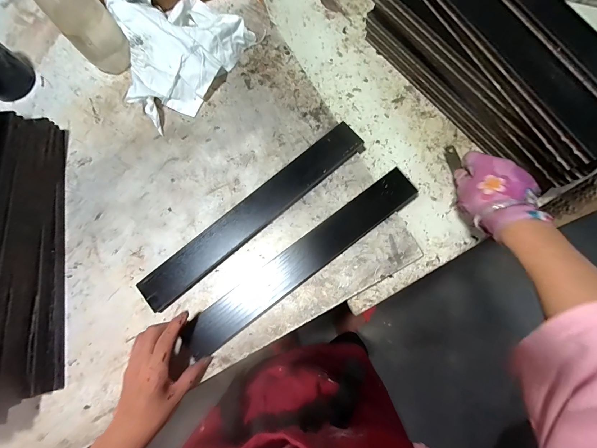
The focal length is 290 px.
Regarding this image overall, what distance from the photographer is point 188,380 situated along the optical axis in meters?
0.363

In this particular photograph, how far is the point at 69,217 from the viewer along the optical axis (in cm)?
44.8

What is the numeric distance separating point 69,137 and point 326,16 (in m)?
0.507

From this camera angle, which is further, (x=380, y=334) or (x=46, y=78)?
(x=380, y=334)

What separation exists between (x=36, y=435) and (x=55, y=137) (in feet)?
1.397

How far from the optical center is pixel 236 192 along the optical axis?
17.77 inches

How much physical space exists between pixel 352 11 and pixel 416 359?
133.7 cm

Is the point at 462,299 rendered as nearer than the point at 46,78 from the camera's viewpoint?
No

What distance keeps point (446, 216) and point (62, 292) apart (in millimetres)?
588

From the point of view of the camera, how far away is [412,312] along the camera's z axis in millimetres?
1343

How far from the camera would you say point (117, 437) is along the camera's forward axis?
31.8cm

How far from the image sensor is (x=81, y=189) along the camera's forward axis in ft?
1.518

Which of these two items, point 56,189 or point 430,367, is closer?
point 56,189

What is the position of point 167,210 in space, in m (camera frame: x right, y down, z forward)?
(-0.204, -0.021, 0.446)

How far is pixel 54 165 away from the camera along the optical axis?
44.3cm

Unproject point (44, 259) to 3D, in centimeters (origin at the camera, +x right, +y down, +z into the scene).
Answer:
(-35.9, 5.0, 40.4)

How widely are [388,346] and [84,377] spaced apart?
1.215 m

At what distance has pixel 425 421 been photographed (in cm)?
117.6

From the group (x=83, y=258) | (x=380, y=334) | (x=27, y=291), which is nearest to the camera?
(x=27, y=291)

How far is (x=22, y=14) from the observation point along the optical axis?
0.535 meters

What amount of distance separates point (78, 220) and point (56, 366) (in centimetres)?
20.7

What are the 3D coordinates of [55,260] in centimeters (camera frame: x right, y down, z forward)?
(-35.4, 5.3, 41.8)

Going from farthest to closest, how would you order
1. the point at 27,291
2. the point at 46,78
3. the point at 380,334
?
the point at 380,334, the point at 46,78, the point at 27,291
